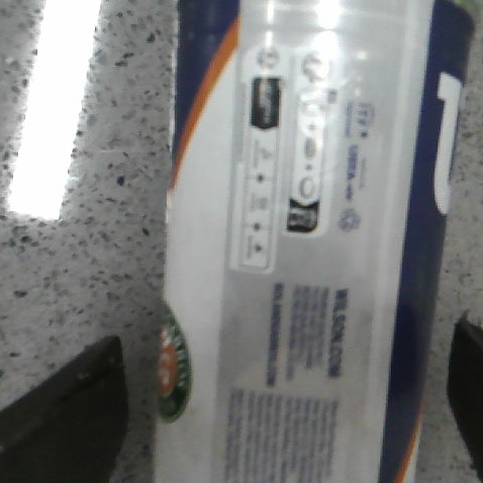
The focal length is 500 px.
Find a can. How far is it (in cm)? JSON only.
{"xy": [316, 106], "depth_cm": 7.7}
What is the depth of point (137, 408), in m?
0.168
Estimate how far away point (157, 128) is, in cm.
15.7
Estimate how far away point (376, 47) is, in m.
0.077
